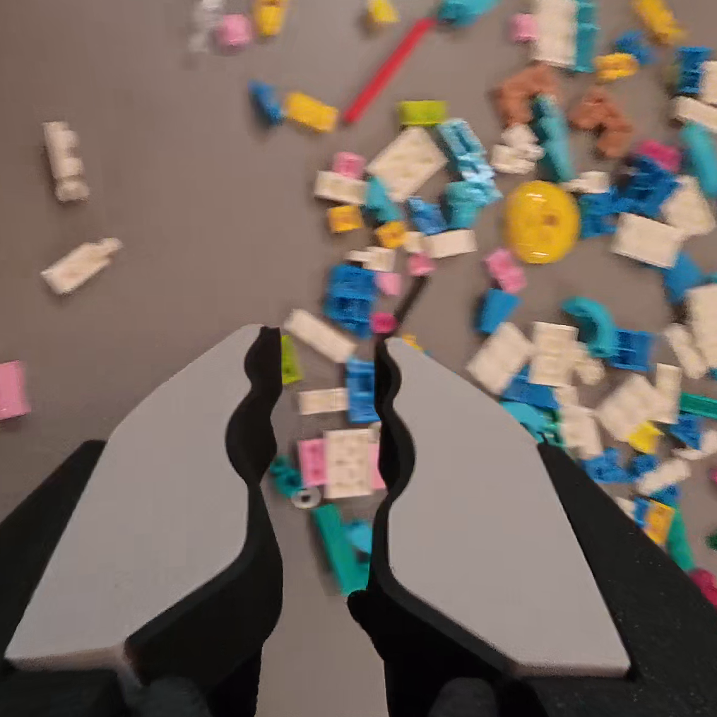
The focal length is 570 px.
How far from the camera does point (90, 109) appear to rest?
17.7cm

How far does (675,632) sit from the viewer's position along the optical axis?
0.220 ft

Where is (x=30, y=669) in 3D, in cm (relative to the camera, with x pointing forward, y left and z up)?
(5.7, 3.6, -3.3)

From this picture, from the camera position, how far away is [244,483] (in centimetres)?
8.3

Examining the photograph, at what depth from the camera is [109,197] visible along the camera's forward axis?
0.588 ft

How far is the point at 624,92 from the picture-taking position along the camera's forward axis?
24.3 centimetres

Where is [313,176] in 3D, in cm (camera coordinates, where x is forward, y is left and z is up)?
(20.1, 1.7, 6.3)

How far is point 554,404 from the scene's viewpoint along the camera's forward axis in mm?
225

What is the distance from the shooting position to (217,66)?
0.19 meters

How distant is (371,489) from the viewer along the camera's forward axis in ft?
0.67

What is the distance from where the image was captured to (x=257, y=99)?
19.2 cm
